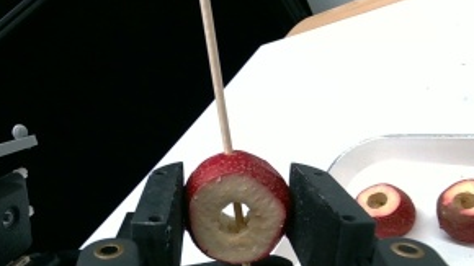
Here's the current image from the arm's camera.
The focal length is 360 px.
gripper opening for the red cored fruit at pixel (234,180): 1 inch
